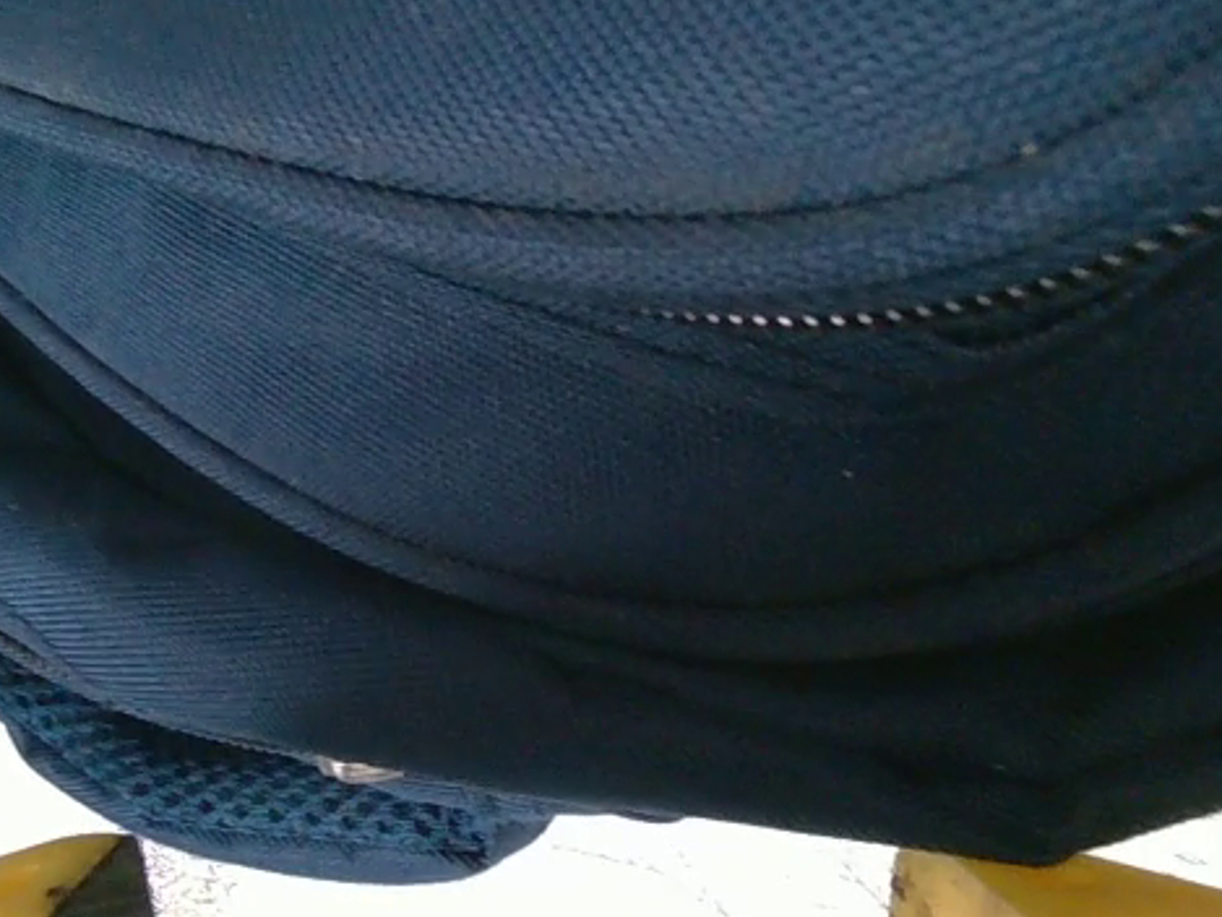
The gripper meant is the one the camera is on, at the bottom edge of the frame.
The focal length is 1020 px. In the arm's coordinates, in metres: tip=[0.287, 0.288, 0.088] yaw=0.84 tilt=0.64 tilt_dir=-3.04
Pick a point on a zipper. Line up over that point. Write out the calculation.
Zipper: pixel (1212, 217)
Where the gripper would land: (744, 703)
Gap right in the picture: about 0.052 m
Gap up in the picture: about 0.052 m
Picture right, in the arm's axes = (cos(yaw), sin(yaw)) = (cos(0.84), sin(0.84)) = (0.667, 0.745)
Picture up, in the arm's axes = (-sin(yaw), cos(yaw)) = (-0.745, 0.667)
Move = gap right * picture right + gap up * picture up = 0.052 * (0.667, 0.745) + 0.052 * (-0.745, 0.667) = (-0.004, 0.073) m
Goal = tip + move = (0.287, 0.288) + (-0.004, 0.073) = (0.283, 0.361) m
Length of the move = sqrt((-0.004)^2 + 0.073^2) = 0.073 m
Lined up before moving (within 0.02 m)? 0.073 >= 0.02, so no
